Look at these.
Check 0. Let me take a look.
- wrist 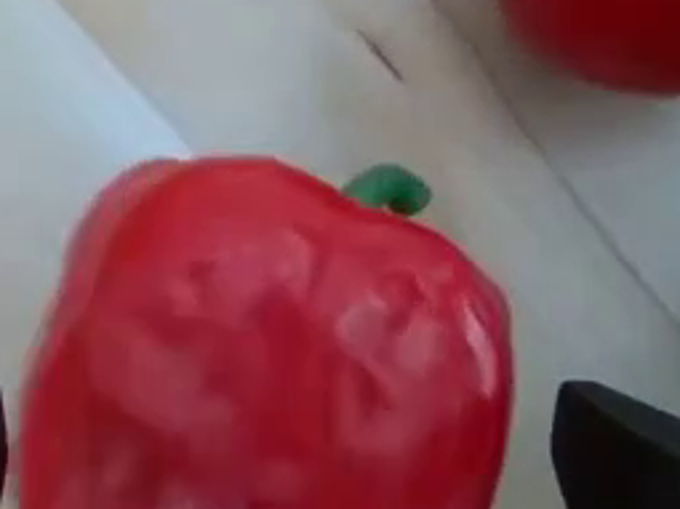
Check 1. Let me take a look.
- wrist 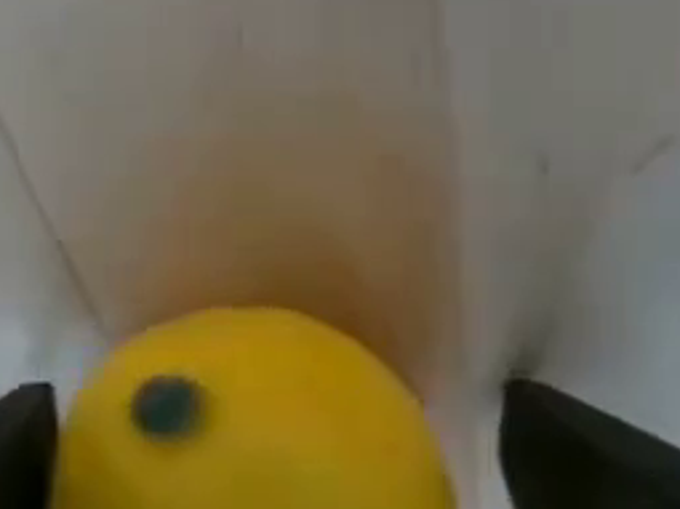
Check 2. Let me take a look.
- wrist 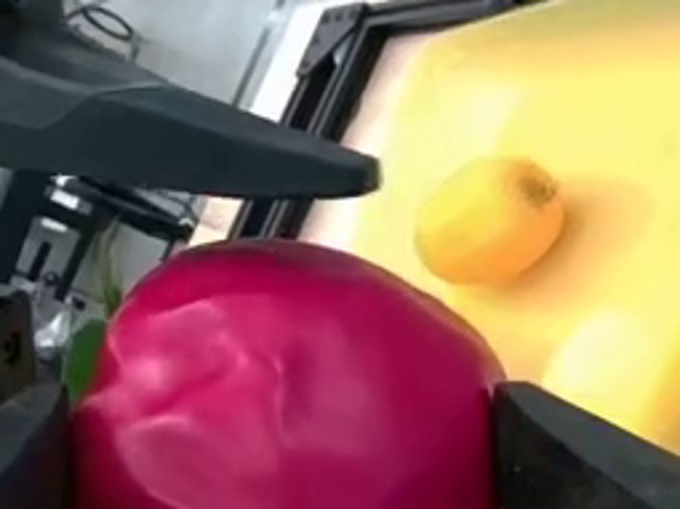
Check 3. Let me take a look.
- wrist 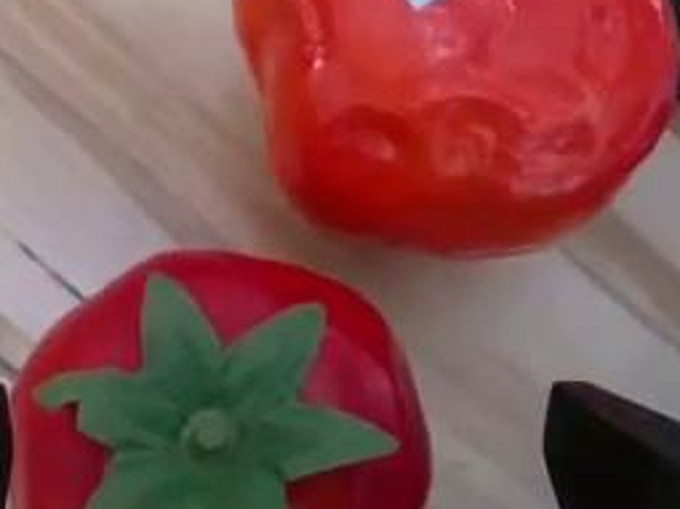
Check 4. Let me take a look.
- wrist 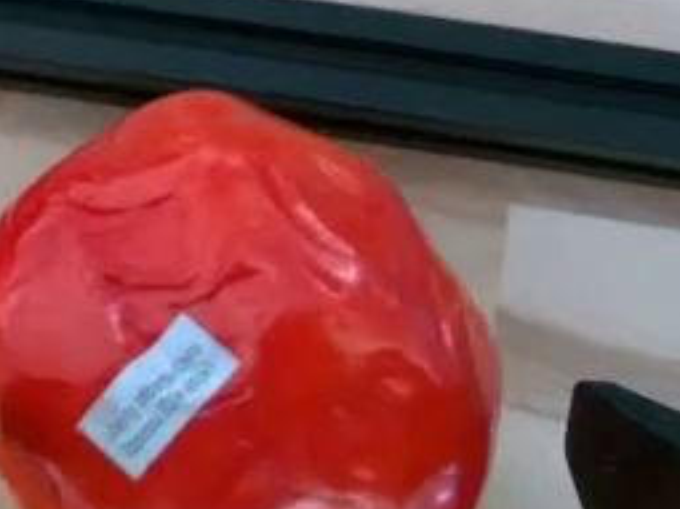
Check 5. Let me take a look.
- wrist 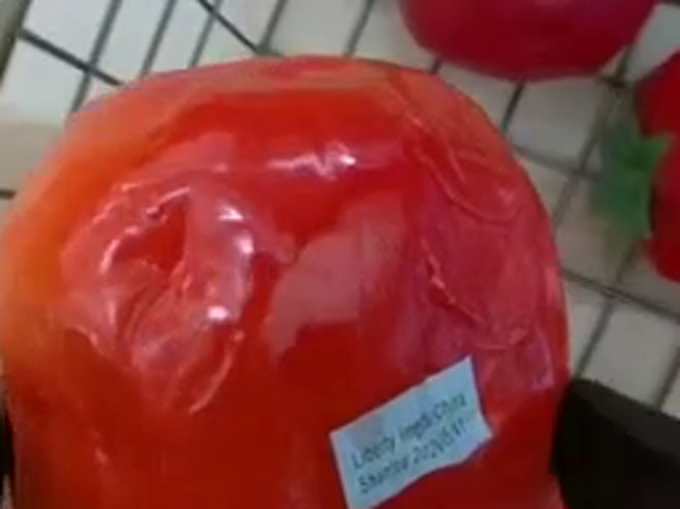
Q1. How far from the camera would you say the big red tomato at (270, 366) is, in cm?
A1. about 8.7 centimeters

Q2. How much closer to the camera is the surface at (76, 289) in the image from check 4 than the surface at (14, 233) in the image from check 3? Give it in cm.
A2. 7.1 centimeters

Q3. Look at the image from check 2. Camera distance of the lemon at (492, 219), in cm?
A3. about 44.0 centimeters

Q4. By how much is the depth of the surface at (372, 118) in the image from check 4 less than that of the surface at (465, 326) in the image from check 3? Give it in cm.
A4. 2.9 centimeters

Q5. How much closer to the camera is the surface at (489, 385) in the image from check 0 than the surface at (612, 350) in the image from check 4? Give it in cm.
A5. 5.8 centimeters

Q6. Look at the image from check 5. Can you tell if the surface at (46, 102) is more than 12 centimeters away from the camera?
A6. yes

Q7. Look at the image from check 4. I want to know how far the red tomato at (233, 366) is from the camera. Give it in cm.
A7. about 10.4 centimeters

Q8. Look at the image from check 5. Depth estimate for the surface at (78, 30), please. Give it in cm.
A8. about 25.9 centimeters

